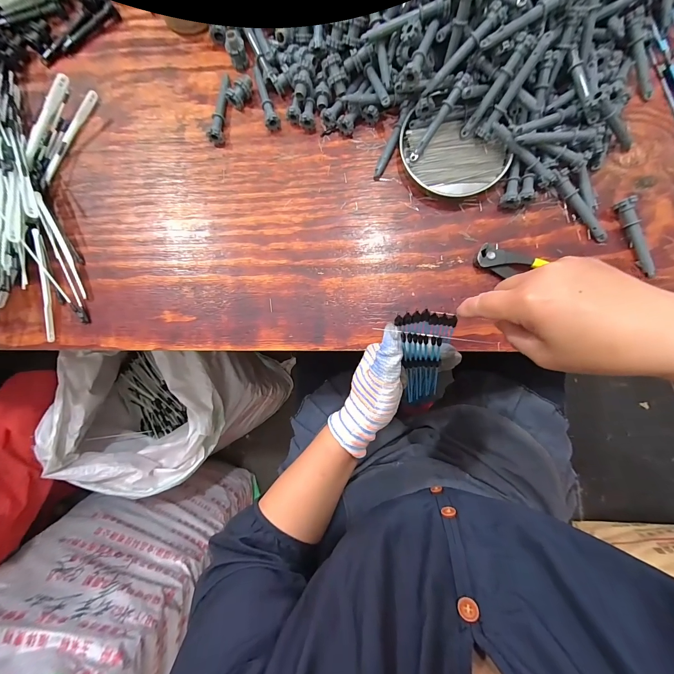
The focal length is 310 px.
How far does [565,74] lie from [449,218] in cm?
20.0

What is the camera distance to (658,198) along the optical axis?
14.52 inches

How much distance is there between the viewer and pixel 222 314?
0.386m

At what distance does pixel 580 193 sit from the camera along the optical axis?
368 mm

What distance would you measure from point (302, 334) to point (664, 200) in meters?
0.463

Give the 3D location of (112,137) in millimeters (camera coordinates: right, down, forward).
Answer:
(-304, -270, 417)

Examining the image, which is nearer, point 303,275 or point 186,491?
point 303,275

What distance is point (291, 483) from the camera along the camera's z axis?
33.1 centimetres

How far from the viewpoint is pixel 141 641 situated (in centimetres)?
47.0

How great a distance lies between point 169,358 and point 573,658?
70.8 cm

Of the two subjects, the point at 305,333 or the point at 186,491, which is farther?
the point at 186,491

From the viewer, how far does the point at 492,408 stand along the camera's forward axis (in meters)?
0.480

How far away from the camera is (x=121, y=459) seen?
64.6cm

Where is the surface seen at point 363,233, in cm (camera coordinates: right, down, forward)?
(3.3, -13.1, 38.8)

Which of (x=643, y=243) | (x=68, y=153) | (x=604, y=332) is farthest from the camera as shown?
(x=68, y=153)

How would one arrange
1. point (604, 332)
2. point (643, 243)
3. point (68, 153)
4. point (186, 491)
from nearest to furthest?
point (604, 332), point (643, 243), point (68, 153), point (186, 491)

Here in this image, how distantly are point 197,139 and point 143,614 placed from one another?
0.741 meters

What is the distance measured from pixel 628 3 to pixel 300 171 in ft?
1.360

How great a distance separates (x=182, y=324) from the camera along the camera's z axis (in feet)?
1.272

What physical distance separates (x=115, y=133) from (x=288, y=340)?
371 mm

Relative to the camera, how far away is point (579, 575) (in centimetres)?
20.7

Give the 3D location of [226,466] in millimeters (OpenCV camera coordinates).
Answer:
(-370, 433, 1027)
